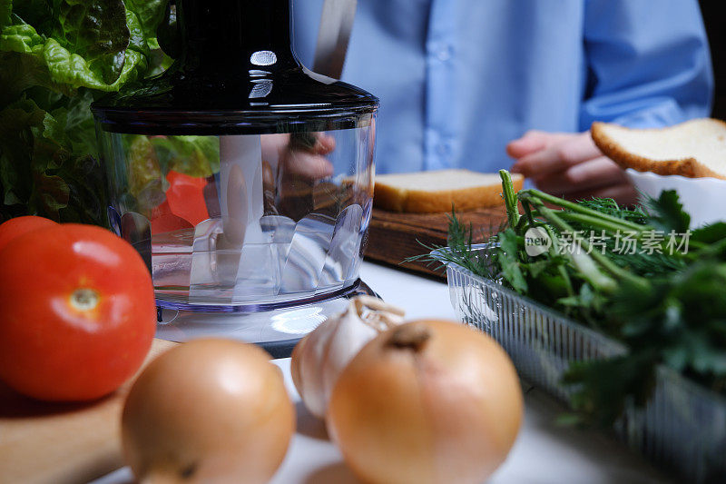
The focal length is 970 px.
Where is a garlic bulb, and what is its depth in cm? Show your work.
Position in the image: (338, 348)
Endpoints: (298, 391), (380, 300)
Size in pixels = √((380 − 298)² + (391 − 300)²) = 122 px
Actual size ≈ 5.1 cm
Depth = focal length × actual size ÷ size in pixels = 970 × 5.1 ÷ 122 = 40.5 cm
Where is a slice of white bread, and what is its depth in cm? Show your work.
Position in the image: (440, 190)
Endpoints: (373, 195), (520, 186)
Size in pixels = √((520 − 373)² + (195 − 186)²) = 147 px
Actual size ≈ 11.0 cm
Depth = focal length × actual size ÷ size in pixels = 970 × 11.0 ÷ 147 = 72.6 cm
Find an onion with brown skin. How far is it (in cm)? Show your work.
Position in the image: (426, 406)
Endpoints: (328, 424), (521, 390)
Size in pixels = √((521 − 328)² + (424 − 390)²) = 196 px
Actual size ≈ 7.0 cm
Depth = focal length × actual size ÷ size in pixels = 970 × 7.0 ÷ 196 = 34.6 cm
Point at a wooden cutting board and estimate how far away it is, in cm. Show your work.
Position in the image: (421, 232)
Endpoints: (367, 246), (505, 219)
Size in pixels = √((505 − 367)² + (246 − 219)²) = 141 px
Actual size ≈ 9.3 cm
Depth = focal length × actual size ÷ size in pixels = 970 × 9.3 ÷ 141 = 64.0 cm
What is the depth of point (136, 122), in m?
0.472
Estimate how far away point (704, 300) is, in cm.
33.9
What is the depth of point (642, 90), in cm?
103.9
